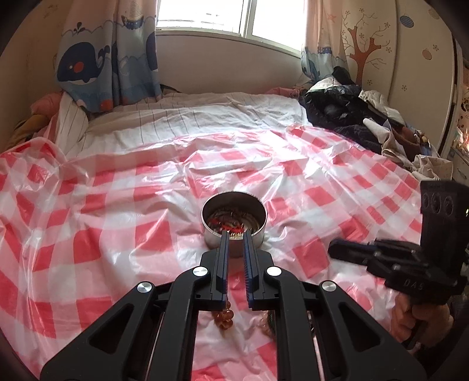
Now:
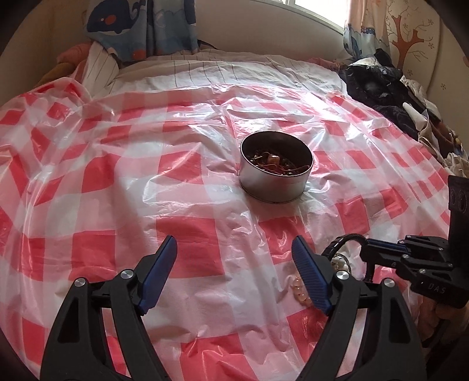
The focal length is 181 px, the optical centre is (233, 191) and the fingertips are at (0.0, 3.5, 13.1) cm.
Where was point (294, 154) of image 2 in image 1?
[251, 208]
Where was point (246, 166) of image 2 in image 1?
[207, 232]
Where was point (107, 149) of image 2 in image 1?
[88, 221]
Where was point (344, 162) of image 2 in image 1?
[302, 204]
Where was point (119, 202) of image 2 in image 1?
[109, 273]
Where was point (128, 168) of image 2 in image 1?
[110, 242]
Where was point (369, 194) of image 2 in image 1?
[327, 232]
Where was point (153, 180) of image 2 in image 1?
[133, 254]
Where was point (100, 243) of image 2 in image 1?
[101, 307]
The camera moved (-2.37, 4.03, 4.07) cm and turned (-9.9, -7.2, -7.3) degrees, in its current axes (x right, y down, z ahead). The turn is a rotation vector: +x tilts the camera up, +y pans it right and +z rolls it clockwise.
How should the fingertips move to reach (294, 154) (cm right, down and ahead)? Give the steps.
Same point in image 1: (251, 208)
Lens distortion: too large to triangulate
Depth by eye ≈ 25.6 cm
Right of the camera ≈ 9.1 cm
Down from the camera ≈ -5.5 cm
Offset = (right, down, depth) - fingertips = (9.1, -5.5, 25.6) - (0.0, 3.5, 13.1) = (9.1, -9.0, 12.5) cm
Between the fingers? no
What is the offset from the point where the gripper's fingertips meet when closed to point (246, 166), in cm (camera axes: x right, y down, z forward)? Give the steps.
Same point in image 1: (207, 232)
Lens distortion: small
With the camera's turn undone = (207, 232) rotated by (9.9, 7.2, 7.3) degrees = (227, 198)
Shift in y = 198 - 166 = 32 px
Pixels from centre = 198 - 191 = 7 px
Depth = (focal length * move down - pixels from centre * move ahead) / shift = (181 * 4.03 - 7 * 4.07) / 32 = (729.43 - 28.49) / 32 = 700.94 / 32 = 21.9 cm
Right of the camera = (x - centre x) * depth / focal length = (246 - 233) * 21.9 / 181 = 1.6 cm
Down from the camera = (y - centre y) * depth / focal length = (166 - 191) * 21.9 / 181 = -3.0 cm
Offset = (right, down, depth) - fingertips = (1.6, -3.0, 21.9) - (0.0, 3.5, 13.1) = (1.6, -6.5, 8.8) cm
Between the fingers? no
